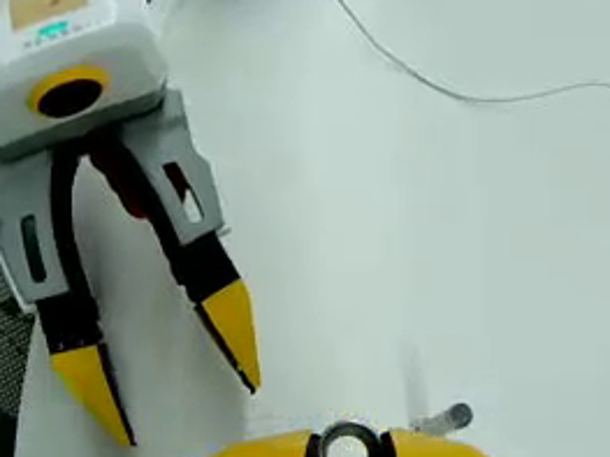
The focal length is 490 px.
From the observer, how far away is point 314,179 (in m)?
0.325

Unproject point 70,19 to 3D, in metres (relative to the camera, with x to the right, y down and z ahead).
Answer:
(-0.072, -0.061, 0.126)

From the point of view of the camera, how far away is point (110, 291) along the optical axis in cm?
27.5

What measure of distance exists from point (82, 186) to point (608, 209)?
15.31 inches

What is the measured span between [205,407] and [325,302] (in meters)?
0.091

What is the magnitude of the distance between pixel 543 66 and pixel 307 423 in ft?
1.268

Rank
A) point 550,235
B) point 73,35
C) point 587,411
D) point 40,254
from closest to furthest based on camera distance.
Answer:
point 73,35
point 40,254
point 587,411
point 550,235

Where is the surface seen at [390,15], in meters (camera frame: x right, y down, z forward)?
(0.080, -0.206, 0.436)

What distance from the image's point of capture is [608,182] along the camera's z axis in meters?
0.341

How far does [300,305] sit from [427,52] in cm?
26.5

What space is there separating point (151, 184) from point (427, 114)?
244 millimetres

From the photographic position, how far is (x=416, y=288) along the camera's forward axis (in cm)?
28.7

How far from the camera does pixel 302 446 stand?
9.6 cm

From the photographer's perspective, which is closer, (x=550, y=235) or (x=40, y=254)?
(x=40, y=254)

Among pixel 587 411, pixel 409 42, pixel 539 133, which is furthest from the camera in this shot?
pixel 409 42

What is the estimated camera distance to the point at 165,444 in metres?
0.232

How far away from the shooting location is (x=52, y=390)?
240 mm

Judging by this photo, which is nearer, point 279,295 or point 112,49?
point 112,49

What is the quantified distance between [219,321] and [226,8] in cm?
34.3

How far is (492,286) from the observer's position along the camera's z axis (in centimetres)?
28.9

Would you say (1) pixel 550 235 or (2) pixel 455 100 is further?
(2) pixel 455 100

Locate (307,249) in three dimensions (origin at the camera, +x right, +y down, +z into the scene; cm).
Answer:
(0.1, 1.3, 29.8)

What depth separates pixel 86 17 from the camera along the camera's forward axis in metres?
0.128
